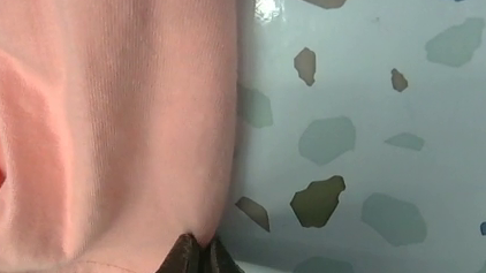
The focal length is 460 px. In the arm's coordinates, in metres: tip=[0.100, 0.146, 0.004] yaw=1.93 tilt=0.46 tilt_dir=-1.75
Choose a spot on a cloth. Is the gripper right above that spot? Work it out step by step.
Cloth: at (31, 59)
Spot straight below the gripper: (204, 240)
Gap right in the picture ~ -0.045 m
Gap up in the picture ~ 0.060 m
Picture right, in the arm's axes = (cos(yaw), sin(yaw)) = (cos(1.93), sin(1.93)) = (-0.352, 0.936)
Picture up, in the arm's axes = (-sin(yaw), cos(yaw)) = (-0.936, -0.352)
Move = gap right * picture right + gap up * picture up = -0.045 * (-0.352, 0.936) + 0.060 * (-0.936, -0.352) = (-0.040, -0.063) m
Goal = tip + move = (0.100, 0.146) + (-0.040, -0.063) = (0.060, 0.083) m
Distance to move = sqrt((-0.040)**2 + (-0.063)**2) = 0.075 m
Lined up (within 0.02 m)? 0.075 >= 0.02, so no
